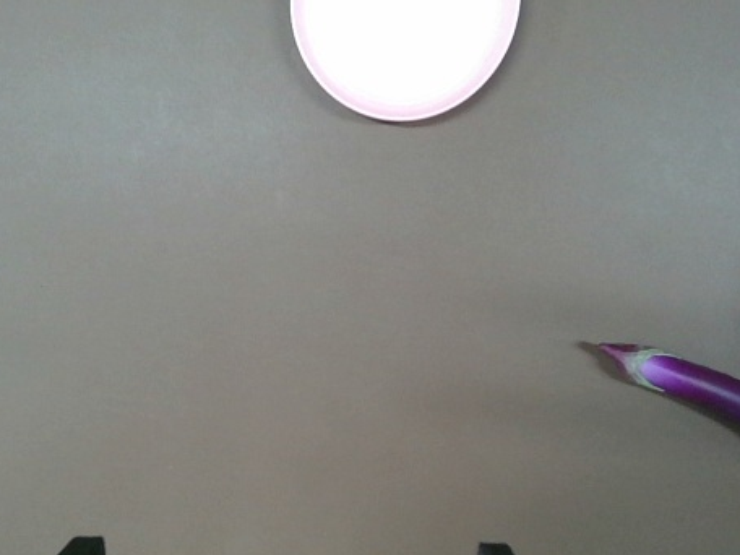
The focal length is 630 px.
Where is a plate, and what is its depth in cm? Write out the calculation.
Pixel: (403, 26)
Endpoints: (294, 33), (513, 33)
Size in pixels = 513 − 294 = 219 px
True size ≈ 19.1 cm
Depth = focal length × true size / size in pixels = 630 × 19.1 / 219 = 54.9 cm
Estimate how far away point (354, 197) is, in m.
0.60
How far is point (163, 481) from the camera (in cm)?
68.8
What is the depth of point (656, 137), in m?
0.57
